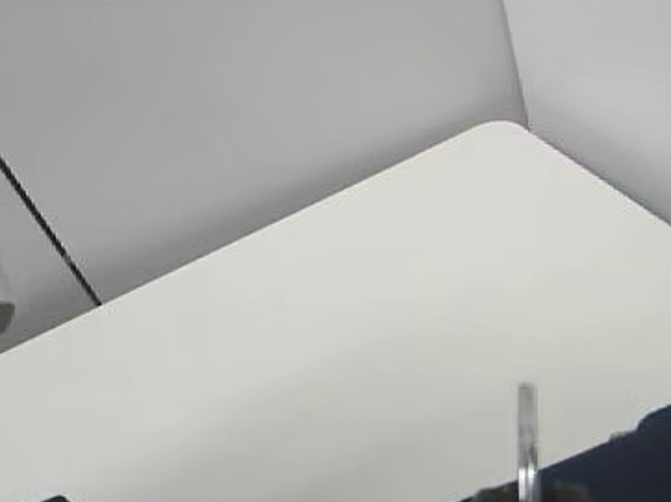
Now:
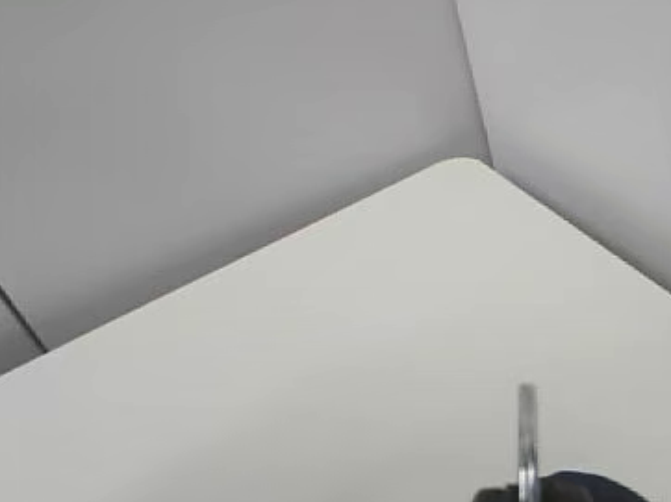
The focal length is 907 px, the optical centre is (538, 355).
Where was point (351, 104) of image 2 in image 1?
[395, 67]
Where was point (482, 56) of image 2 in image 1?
[526, 20]
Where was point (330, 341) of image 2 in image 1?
[381, 297]
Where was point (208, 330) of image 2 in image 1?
[260, 286]
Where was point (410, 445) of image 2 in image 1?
[465, 395]
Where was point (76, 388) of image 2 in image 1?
[135, 340]
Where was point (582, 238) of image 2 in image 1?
[625, 199]
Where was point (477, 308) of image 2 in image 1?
[523, 266]
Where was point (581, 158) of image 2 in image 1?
[623, 121]
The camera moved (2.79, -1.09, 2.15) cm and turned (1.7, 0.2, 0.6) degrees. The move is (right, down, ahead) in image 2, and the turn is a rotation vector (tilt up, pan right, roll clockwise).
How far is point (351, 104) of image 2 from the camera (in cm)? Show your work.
Match in image 1: (395, 67)
Lens distortion: small
Corrected for the turn = (395, 67) rotated by (-1.7, -0.2, -0.6) degrees = (390, 98)
Shift in x = 390 - 351 = 39 px
Pixels from centre = 390 - 538 = -148 px
Depth = (focal length * move right - pixels from centre * move ahead) / shift = (907 * 2.79 - (-148) * 2.15) / 39 = (2530.53 - (-318.2)) / 39 = 2848.73 / 39 = 73.0 cm
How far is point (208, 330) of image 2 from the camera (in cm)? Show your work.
Match in image 1: (260, 286)
Lens distortion: small
Corrected for the turn = (260, 286) rotated by (-1.7, -0.2, -0.6) degrees = (256, 316)
Shift in x = 256 - 208 = 48 px
Pixels from centre = 256 - 538 = -282 px
Depth = (focal length * move right - pixels from centre * move ahead) / shift = (907 * 2.79 - (-282) * 2.15) / 48 = (2530.53 - (-606.3)) / 48 = 3136.83 / 48 = 65.4 cm
